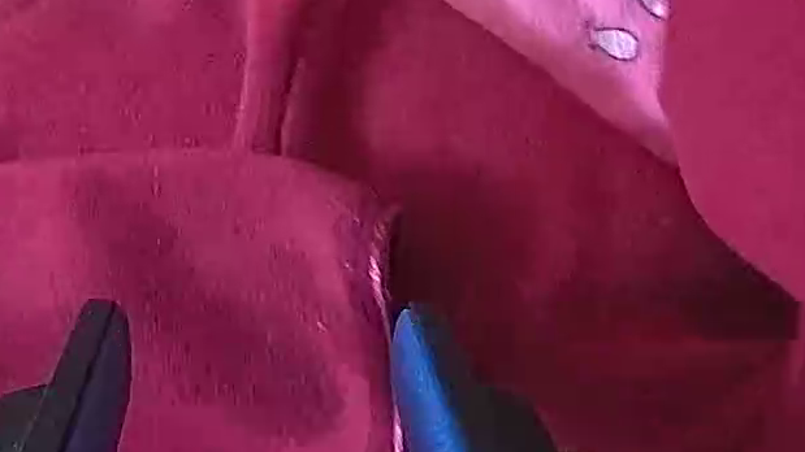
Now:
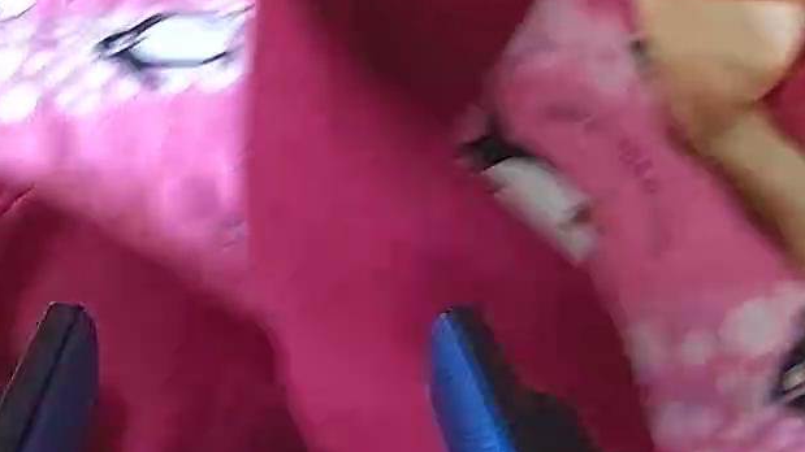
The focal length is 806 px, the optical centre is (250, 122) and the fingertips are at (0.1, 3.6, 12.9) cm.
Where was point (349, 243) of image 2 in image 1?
out of view
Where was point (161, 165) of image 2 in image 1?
out of view
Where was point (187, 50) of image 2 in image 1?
out of view
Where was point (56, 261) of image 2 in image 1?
[406, 32]
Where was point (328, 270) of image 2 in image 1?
[800, 60]
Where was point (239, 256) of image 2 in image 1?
[608, 61]
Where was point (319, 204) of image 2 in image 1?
out of view
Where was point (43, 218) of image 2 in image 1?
out of view
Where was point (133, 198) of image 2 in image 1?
out of view
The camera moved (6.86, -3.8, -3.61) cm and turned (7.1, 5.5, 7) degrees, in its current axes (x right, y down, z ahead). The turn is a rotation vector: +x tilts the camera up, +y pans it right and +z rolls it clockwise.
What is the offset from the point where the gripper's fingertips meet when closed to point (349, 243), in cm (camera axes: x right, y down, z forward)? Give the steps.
In image 1: out of view, so can't triangulate
Estimated depth ≈ 15.1 cm
Right of the camera = (x − centre x) × depth / focal length = (349 − 250) × 15.1 / 806 = 1.9 cm
Down from the camera = (y − centre y) × depth / focal length = (243 − 122) × 15.1 / 806 = 2.3 cm
Offset = (right, down, depth) − fingertips = (1.9, 2.3, 15.1) − (0.1, 3.6, 12.9) = (1.8, -1.3, 2.2) cm
Between the fingers? no
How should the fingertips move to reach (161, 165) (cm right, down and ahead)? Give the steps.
In image 1: out of view, so can't triangulate
Estimated depth ≈ 23.9 cm
Right of the camera = (x − centre x) × depth / focal length = (161 − 250) × 23.9 / 806 = -2.6 cm
Down from the camera = (y − centre y) × depth / focal length = (165 − 122) × 23.9 / 806 = 1.3 cm
Offset = (right, down, depth) − fingertips = (-2.6, 1.3, 23.9) − (0.1, 3.6, 12.9) = (-2.7, -2.3, 11.0) cm
Between the fingers? no
